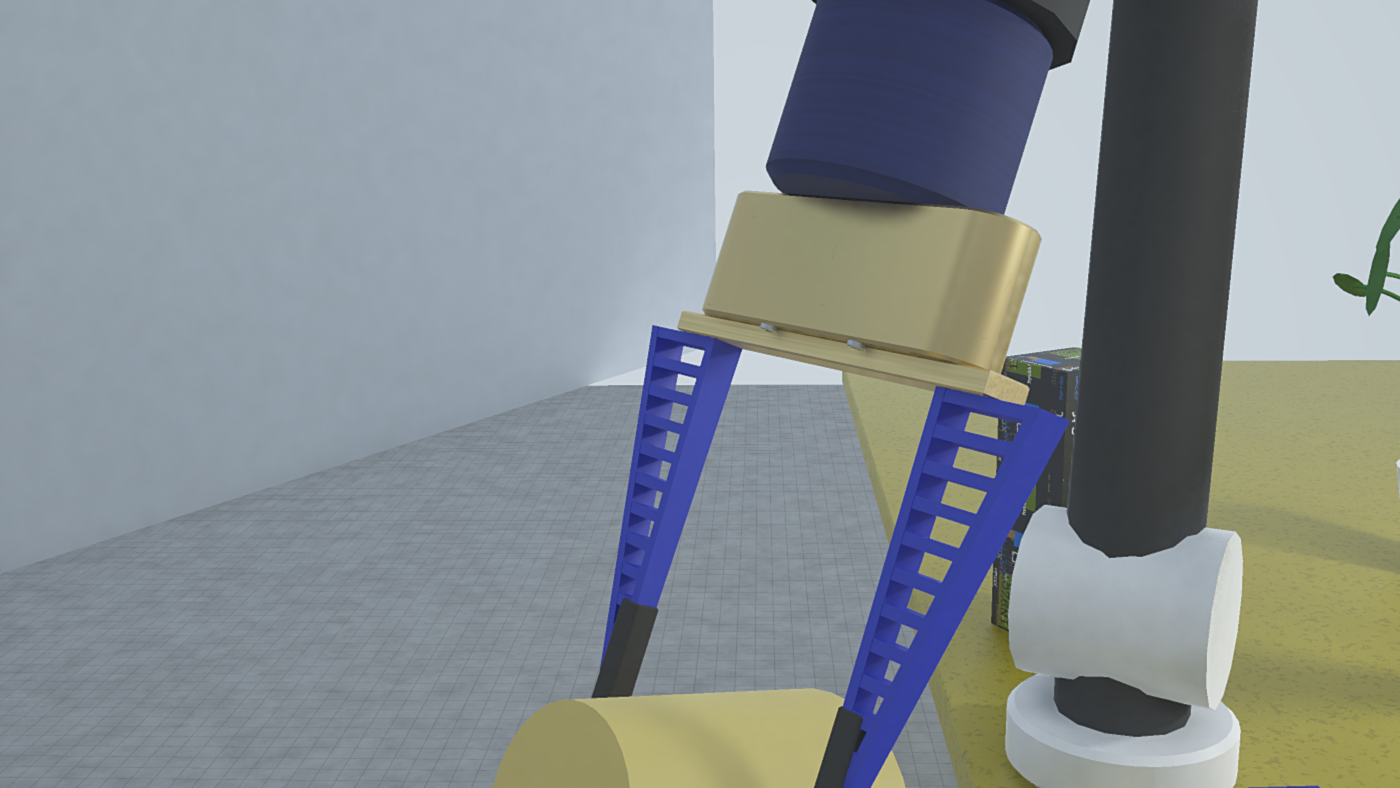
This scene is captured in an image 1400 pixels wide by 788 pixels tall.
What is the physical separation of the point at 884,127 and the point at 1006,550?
69.2 cm

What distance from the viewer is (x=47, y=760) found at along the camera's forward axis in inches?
88.94

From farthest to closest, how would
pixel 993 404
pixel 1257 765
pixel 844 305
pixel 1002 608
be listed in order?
pixel 1002 608 > pixel 1257 765 > pixel 844 305 > pixel 993 404

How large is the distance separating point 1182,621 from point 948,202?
0.452m

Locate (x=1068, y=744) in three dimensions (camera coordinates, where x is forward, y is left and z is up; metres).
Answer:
(0.739, -0.200, -0.190)

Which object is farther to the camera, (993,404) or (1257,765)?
(1257,765)

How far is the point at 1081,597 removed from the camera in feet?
2.409

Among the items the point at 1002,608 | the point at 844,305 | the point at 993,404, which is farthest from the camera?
the point at 1002,608

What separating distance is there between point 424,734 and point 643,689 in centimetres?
40.6

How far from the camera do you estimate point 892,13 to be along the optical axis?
332 millimetres

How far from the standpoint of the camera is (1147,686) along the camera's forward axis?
734 millimetres

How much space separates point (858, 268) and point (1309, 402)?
1532mm

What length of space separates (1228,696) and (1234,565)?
165mm

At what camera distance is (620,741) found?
0.319m

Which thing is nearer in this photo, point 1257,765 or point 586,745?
point 586,745

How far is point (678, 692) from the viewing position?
248.5 cm

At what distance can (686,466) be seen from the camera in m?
0.390

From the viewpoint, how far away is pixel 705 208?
5.808 meters

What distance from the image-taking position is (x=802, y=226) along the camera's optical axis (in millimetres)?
362

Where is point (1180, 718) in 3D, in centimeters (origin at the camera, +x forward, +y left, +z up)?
(75.3, -26.6, -17.9)

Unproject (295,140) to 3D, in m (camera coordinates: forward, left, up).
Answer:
(3.811, 1.131, 0.709)
